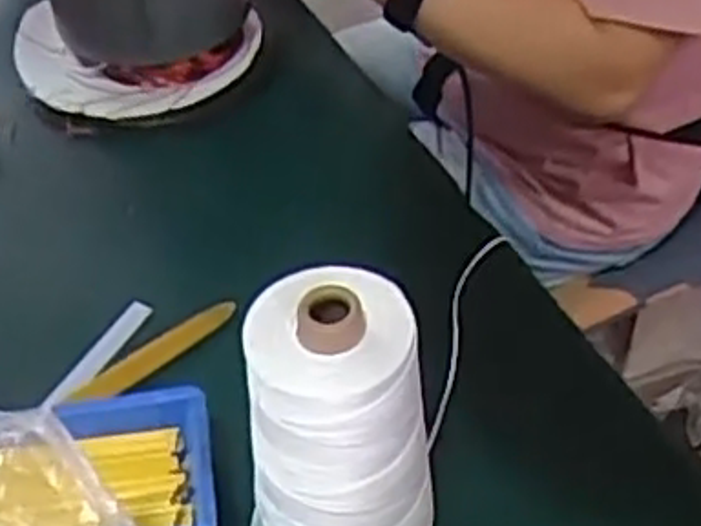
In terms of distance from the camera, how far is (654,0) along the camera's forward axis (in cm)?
78.2

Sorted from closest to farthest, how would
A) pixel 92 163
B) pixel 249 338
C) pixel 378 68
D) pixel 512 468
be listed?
pixel 249 338
pixel 512 468
pixel 92 163
pixel 378 68

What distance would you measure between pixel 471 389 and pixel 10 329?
1.073 ft

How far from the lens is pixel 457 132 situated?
110.5cm

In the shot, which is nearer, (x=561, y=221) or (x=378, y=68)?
(x=561, y=221)

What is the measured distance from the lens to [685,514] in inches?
25.68

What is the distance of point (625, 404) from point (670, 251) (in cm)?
47.3

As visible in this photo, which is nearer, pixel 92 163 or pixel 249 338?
pixel 249 338

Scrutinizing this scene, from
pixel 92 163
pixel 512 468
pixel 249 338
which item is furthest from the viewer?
pixel 92 163

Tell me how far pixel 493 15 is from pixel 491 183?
0.285 metres

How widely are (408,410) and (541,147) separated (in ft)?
1.861

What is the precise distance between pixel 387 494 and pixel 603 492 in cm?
17.1

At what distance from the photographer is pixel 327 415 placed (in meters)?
0.496

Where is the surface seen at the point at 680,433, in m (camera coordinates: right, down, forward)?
(0.308, 0.159, 1.055)

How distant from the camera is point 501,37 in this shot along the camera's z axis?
80.1 centimetres

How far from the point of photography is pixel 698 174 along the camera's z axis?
1098 millimetres

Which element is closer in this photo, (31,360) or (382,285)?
(382,285)

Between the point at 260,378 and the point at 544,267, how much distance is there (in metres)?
0.644

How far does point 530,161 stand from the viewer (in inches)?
41.35

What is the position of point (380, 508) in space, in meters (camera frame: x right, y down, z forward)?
(0.015, 0.119, 0.552)

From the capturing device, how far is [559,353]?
72.8cm

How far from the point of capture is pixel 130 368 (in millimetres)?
707

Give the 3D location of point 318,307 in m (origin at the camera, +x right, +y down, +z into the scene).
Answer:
(-0.014, 0.020, 0.507)
